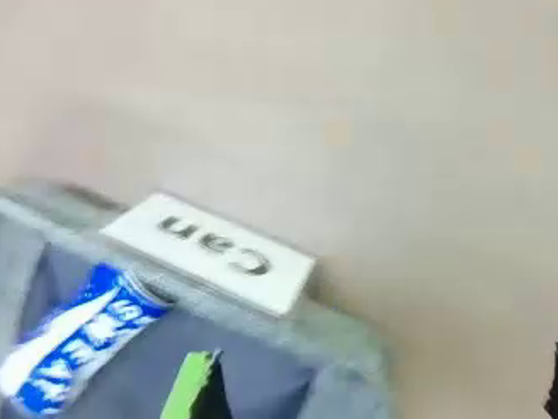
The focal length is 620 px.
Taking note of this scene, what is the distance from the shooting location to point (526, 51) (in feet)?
1.181

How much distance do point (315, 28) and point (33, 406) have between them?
299 millimetres

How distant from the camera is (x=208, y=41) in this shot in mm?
387

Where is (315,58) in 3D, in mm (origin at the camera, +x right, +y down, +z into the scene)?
(22, -95, 378)

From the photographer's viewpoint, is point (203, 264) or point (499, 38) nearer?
point (203, 264)

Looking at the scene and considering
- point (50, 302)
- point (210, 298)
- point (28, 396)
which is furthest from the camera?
point (50, 302)

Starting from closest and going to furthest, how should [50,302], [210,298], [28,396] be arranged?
1. [210,298]
2. [28,396]
3. [50,302]

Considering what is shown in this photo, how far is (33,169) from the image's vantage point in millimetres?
405

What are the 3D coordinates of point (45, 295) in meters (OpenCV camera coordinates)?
(-0.162, 0.059, 0.400)

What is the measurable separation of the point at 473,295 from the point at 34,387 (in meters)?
0.282

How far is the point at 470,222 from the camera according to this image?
14.48 inches

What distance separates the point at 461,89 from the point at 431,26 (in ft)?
0.148

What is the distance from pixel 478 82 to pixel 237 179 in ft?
0.540

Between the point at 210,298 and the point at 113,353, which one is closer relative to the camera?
the point at 210,298

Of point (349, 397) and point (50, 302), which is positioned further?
point (50, 302)

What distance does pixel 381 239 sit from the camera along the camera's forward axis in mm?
375

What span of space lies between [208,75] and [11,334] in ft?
0.747

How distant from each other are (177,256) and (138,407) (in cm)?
13.3

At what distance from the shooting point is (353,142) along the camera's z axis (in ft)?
1.234

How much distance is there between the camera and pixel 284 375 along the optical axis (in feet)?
1.238

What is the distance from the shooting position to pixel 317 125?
0.379 metres

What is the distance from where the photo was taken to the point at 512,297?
14.40 inches

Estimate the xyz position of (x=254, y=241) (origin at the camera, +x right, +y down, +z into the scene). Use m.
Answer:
(-0.016, 0.019, 0.378)
